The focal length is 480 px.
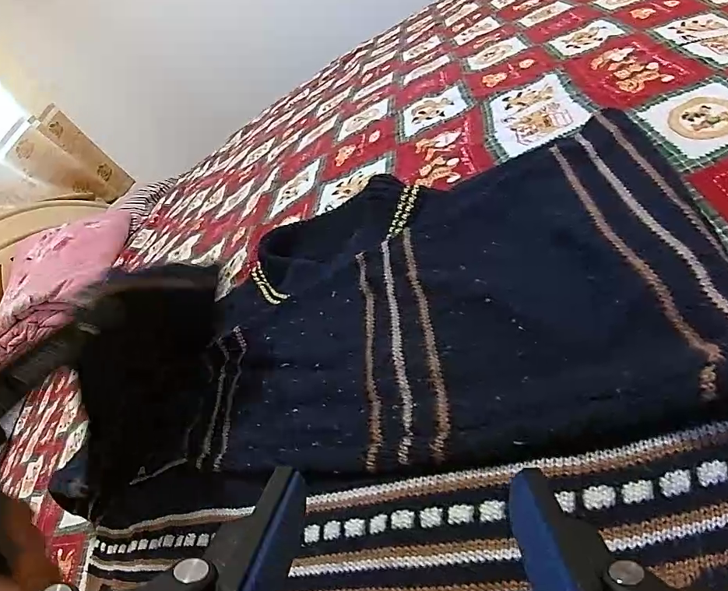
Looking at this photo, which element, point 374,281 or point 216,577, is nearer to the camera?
point 216,577

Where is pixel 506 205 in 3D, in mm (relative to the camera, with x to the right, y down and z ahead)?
(80, -53, 263)

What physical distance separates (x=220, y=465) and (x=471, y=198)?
0.748 feet

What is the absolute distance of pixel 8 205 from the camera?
1483 millimetres

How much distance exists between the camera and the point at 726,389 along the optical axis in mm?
115

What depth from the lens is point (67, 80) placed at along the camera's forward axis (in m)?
1.877

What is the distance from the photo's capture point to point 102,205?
1862 millimetres

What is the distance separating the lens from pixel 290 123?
976mm

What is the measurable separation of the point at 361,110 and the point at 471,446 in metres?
0.574

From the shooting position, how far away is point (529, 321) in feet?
0.649

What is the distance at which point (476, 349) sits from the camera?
0.208m

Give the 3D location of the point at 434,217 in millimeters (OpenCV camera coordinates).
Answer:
(45, -50, 304)

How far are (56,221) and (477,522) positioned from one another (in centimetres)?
197.7

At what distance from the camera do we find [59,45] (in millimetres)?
1784

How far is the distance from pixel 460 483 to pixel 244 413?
15.9 centimetres

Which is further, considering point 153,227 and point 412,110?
point 153,227

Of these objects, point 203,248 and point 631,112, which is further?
point 203,248

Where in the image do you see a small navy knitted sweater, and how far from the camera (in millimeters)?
(478, 301), 226 millimeters
